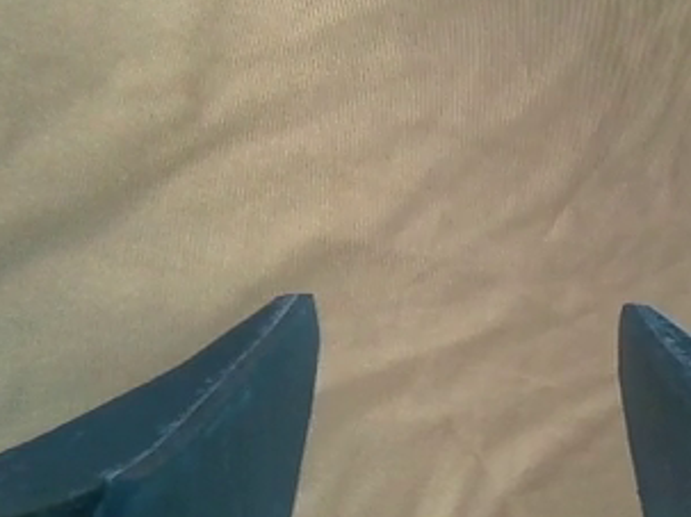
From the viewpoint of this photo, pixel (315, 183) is 9.6 inches away.
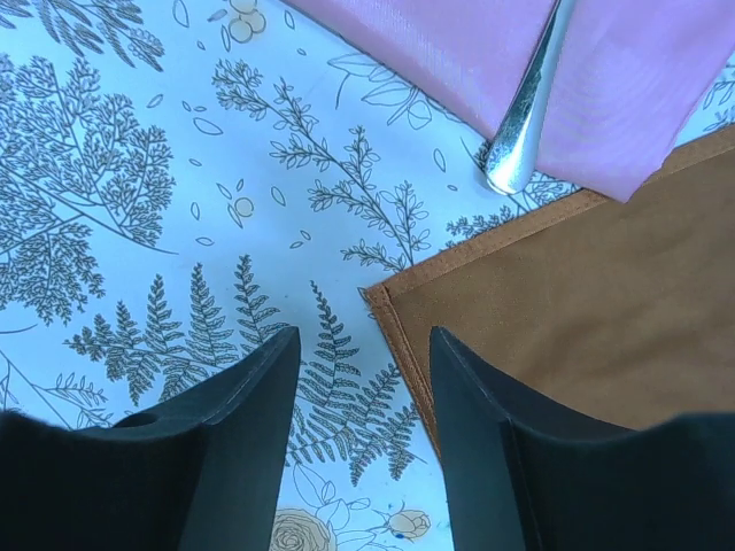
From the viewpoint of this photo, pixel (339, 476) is 8.0 inches away.
